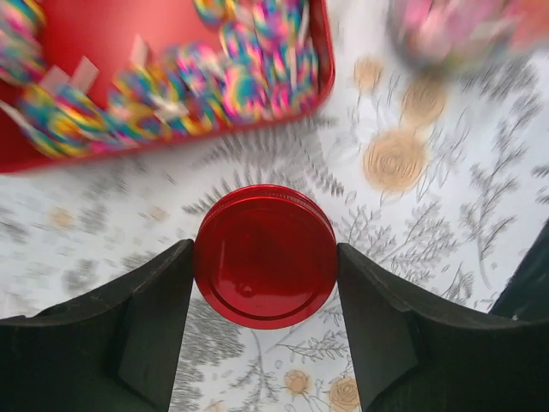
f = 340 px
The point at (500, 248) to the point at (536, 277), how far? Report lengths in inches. 1.4
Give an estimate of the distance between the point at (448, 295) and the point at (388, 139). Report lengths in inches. 4.7
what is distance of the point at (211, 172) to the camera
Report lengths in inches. 8.6
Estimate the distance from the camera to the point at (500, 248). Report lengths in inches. 9.0
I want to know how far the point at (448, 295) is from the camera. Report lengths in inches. 9.3
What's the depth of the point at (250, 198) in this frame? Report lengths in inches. 5.4
